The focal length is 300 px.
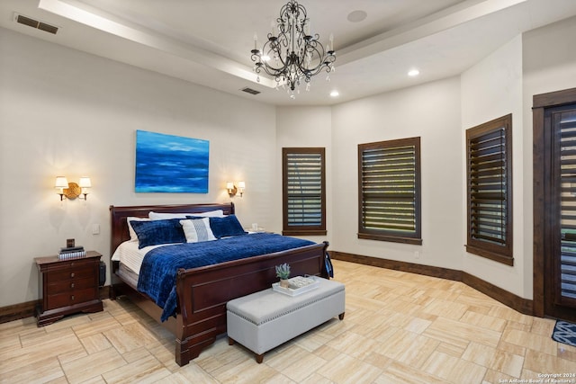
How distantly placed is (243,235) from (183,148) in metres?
1.75

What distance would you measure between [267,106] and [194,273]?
4.45 m

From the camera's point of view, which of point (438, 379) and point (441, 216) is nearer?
point (438, 379)

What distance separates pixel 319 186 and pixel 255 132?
1743 mm

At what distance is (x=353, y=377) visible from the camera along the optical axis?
2.35m

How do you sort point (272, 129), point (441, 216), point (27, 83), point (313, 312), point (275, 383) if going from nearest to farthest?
1. point (275, 383)
2. point (313, 312)
3. point (27, 83)
4. point (441, 216)
5. point (272, 129)

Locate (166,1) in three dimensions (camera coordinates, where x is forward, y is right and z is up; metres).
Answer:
(3.38, -1.37, 2.14)

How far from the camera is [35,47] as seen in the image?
358 centimetres

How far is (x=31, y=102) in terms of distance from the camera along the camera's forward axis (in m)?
3.55

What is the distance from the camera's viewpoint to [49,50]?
12.1ft

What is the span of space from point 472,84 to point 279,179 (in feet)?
12.3

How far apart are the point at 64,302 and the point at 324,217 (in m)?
4.49

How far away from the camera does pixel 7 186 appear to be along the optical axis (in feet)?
11.1

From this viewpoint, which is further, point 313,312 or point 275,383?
point 313,312

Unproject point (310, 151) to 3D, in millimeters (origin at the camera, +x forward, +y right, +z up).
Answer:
(6387, 487, 859)

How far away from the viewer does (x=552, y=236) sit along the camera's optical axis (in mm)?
3340

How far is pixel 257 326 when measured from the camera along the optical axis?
2.50 metres

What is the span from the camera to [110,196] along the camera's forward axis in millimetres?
4164

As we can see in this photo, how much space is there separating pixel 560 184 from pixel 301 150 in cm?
417

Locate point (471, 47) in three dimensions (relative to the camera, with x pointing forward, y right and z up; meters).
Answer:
(3.89, 2.37, 1.87)

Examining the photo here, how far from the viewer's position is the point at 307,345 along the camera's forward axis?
2.83m

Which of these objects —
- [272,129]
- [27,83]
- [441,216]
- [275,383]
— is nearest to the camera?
[275,383]

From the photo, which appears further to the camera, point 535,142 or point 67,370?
point 535,142
